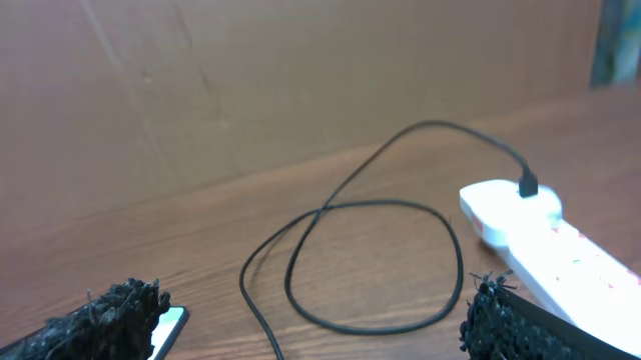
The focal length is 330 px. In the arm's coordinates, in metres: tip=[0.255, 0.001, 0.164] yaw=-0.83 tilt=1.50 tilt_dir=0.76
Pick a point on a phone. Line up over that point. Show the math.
Phone: pixel (172, 320)
Where the gripper would land: below the image
Error right in the image: about -0.201 m
Error up in the image: about 0.158 m
Image right, in the arm's axes = (cos(yaw), sin(yaw)) = (cos(-0.83), sin(-0.83)) = (0.675, -0.738)
Image up, in the arm's axes = (-sin(yaw), cos(yaw)) = (0.738, 0.675)
Move = error right * image right + error up * image up = -0.201 * (0.675, -0.738) + 0.158 * (0.738, 0.675) = (-0.019, 0.255) m
Goal = tip + move = (0.255, 0.001) + (-0.019, 0.255) = (0.236, 0.256) m
Distance to move = sqrt((-0.019)^2 + 0.255^2) = 0.256 m
Lined up before the move (within 0.02 m)? 0.256 >= 0.02, so no
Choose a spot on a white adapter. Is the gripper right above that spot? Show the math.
White adapter: pixel (582, 284)
Where the gripper would land: below the image
Error right in the image: about 0.163 m
Error up in the image: about 0.107 m
Image right, in the arm's axes = (cos(yaw), sin(yaw)) = (cos(-0.83), sin(-0.83)) = (0.675, -0.738)
Image up, in the arm's axes = (-sin(yaw), cos(yaw)) = (0.738, 0.675)
Move = error right * image right + error up * image up = 0.163 * (0.675, -0.738) + 0.107 * (0.738, 0.675) = (0.189, -0.048) m
Goal = tip + move = (0.255, 0.001) + (0.189, -0.048) = (0.444, -0.047) m
Distance to move = sqrt(0.189^2 + (-0.048)^2) = 0.195 m
Lined up (within 0.02 m)? 0.195 >= 0.02, so no
